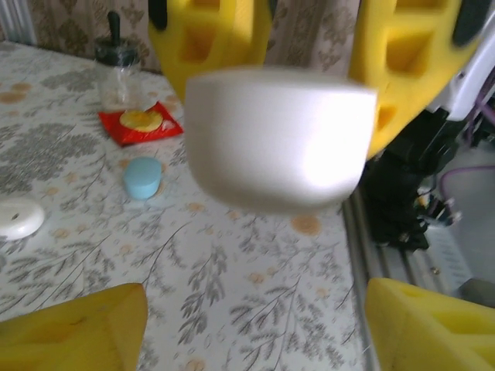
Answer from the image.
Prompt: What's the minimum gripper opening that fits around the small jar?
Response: 6.0 cm.

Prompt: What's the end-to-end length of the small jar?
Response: 9.8 cm.

